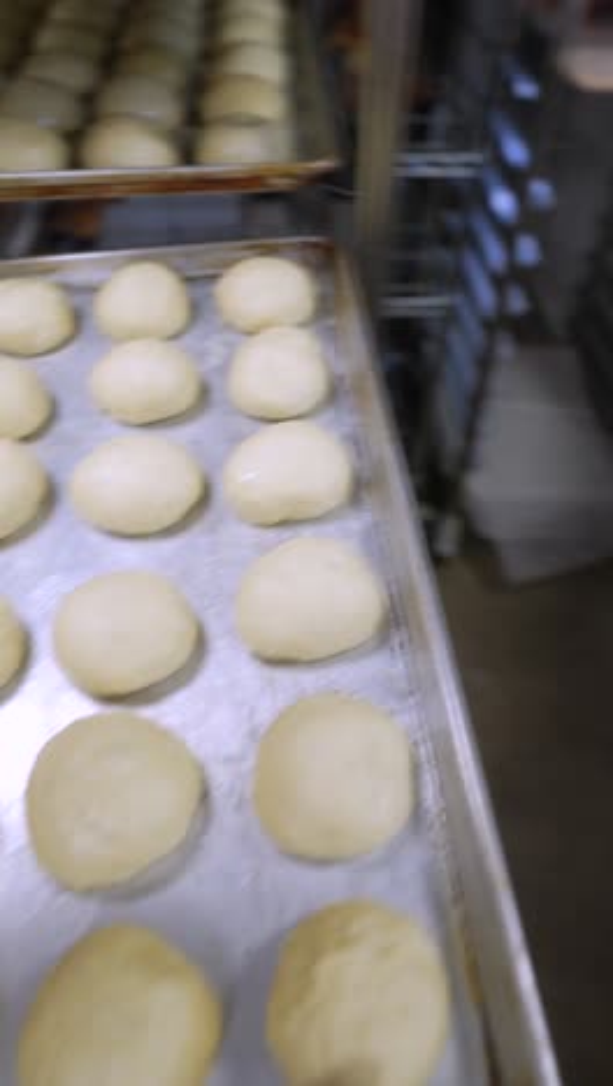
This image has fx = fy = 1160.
Question: Depth to pixel <35, 862>, please.
Answer: approximately 53.7cm

Question: Pick the nearer of pixel <87, 699> and pixel <212, 414>.
Answer: pixel <87, 699>

Question: Measure how far pixel <212, 414> and the raw dough near <110, 799> are from each other.
Answer: approximately 26.3cm

